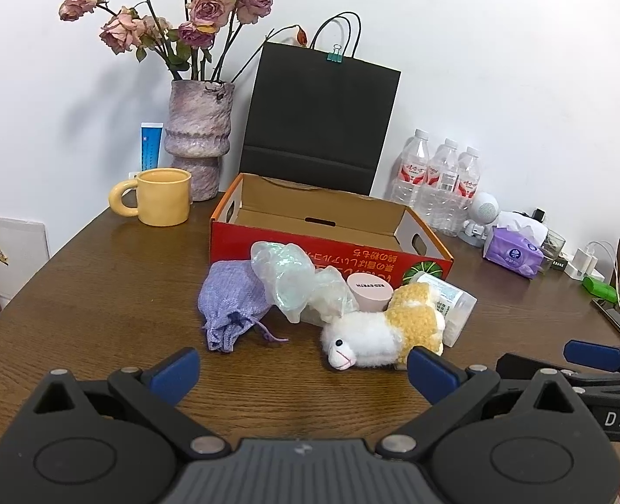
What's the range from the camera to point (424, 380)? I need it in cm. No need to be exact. about 12 cm
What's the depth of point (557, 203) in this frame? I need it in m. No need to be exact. about 0.80 m
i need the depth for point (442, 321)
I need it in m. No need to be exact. about 0.29 m
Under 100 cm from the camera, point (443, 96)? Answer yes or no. yes
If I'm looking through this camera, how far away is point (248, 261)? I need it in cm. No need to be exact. about 35 cm
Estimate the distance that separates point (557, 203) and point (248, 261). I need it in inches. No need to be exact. about 38 in
